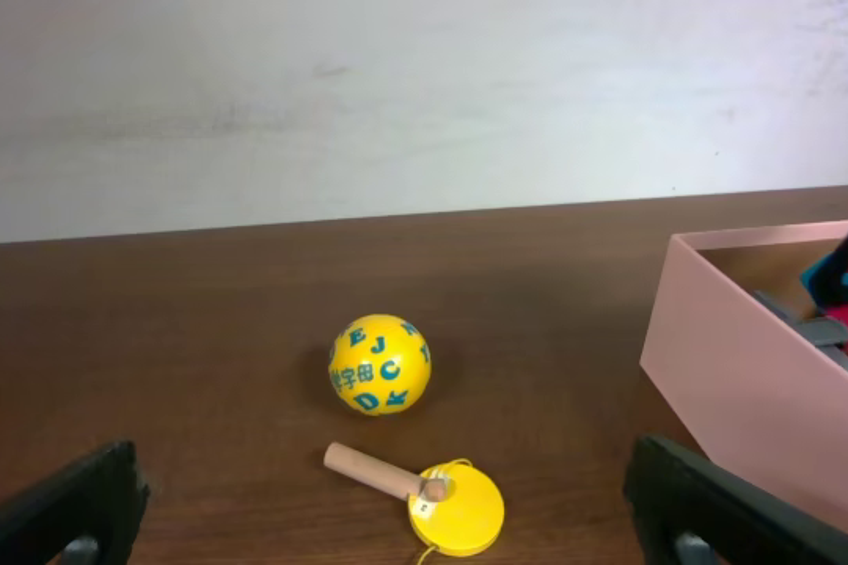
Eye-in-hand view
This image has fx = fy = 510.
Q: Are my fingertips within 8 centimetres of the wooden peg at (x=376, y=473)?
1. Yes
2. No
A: 2
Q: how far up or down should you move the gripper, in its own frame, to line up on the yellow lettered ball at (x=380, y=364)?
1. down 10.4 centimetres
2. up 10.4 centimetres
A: 1
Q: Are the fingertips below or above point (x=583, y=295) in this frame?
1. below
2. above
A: 1
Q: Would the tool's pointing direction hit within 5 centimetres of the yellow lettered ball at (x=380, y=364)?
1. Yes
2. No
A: 2
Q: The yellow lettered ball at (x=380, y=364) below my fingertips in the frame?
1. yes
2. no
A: 2
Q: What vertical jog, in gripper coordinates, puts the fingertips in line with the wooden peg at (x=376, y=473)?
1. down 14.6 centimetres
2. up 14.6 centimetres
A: 1
